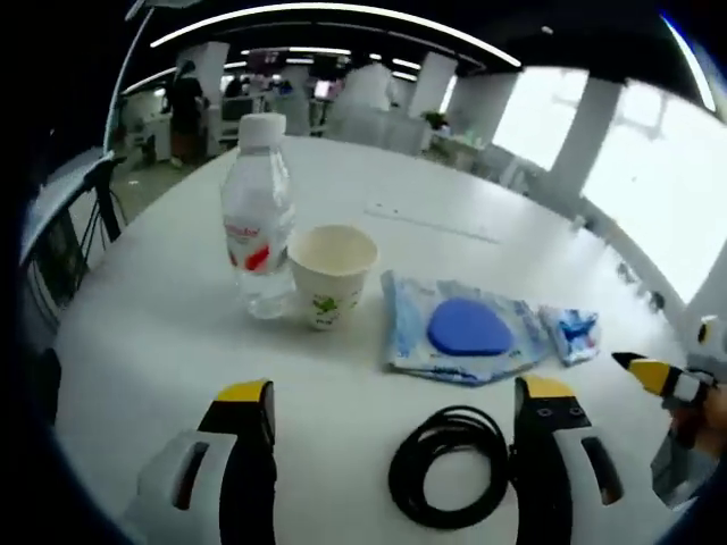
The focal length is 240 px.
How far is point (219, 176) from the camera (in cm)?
41.7
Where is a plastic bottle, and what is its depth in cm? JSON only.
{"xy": [258, 210], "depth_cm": 14.1}
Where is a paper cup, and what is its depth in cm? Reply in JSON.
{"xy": [332, 256], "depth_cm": 20.2}
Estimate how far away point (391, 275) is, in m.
0.259
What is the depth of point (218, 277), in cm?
23.1
